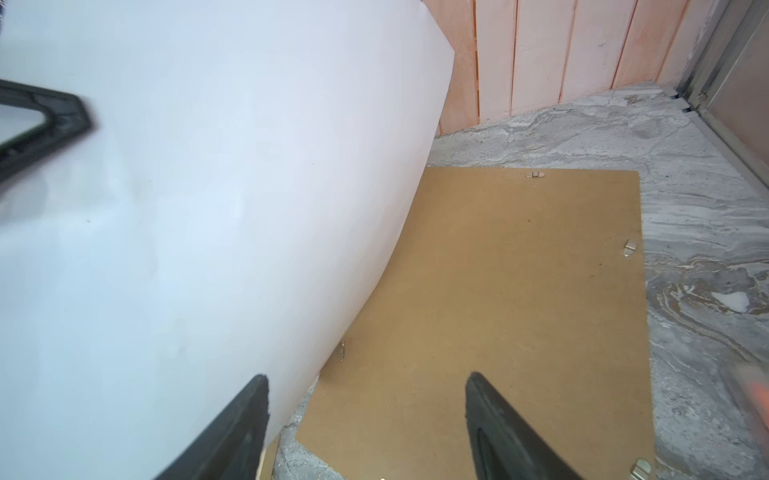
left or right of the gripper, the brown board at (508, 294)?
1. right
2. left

1

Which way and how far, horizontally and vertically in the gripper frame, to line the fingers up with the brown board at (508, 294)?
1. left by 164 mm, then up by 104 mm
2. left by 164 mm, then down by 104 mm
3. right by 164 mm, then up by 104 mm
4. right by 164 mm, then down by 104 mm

4

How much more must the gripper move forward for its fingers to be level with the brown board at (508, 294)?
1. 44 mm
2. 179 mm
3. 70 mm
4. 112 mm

2

